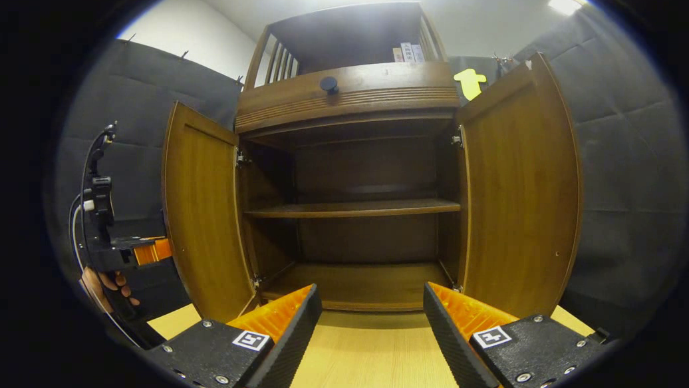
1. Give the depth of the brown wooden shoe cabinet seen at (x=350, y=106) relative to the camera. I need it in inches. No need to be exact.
About 17 inches.
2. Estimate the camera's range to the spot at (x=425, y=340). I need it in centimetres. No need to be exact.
About 38 centimetres.
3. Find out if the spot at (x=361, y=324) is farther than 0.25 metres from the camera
Yes.
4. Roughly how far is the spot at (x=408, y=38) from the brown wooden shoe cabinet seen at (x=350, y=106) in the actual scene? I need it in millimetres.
About 585 millimetres.
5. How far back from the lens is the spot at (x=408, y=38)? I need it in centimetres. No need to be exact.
About 62 centimetres.
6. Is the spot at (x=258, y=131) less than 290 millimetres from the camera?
No.
